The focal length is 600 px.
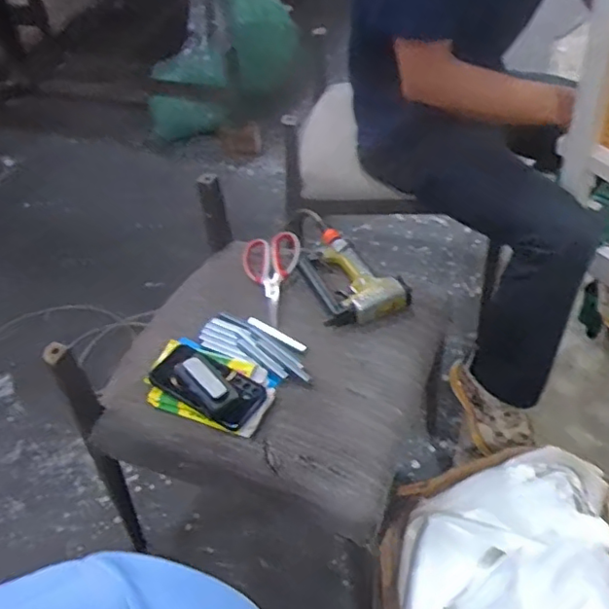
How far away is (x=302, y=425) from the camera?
2.649 feet

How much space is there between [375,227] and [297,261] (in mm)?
787

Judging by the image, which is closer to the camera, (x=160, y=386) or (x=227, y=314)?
(x=160, y=386)

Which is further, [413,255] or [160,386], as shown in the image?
[413,255]

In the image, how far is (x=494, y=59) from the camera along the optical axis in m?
1.140

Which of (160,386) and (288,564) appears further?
(288,564)

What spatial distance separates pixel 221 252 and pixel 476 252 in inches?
35.00

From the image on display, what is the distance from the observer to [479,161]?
3.613 ft

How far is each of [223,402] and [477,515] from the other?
469 mm

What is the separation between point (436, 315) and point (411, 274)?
715mm

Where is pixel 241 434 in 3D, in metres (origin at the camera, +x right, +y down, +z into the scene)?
(-0.084, 0.175, 0.800)

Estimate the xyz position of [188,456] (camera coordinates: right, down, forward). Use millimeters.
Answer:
(-156, 205, 800)

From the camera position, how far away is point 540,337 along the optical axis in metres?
1.082

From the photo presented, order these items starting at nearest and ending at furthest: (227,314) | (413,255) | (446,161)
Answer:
(227,314), (446,161), (413,255)

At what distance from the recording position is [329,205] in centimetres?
123.2

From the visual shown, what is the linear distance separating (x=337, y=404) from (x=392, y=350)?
0.130 metres

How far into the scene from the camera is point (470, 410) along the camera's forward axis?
1288 mm

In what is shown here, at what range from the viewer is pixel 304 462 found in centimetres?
77.7

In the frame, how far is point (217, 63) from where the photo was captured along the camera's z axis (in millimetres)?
1939

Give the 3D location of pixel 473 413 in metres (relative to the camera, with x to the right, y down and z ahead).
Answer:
(0.360, 0.233, 1.269)

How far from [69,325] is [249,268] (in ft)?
2.537

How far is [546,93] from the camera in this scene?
0.985 m

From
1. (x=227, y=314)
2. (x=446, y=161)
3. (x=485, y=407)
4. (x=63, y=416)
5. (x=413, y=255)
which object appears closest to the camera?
(x=227, y=314)
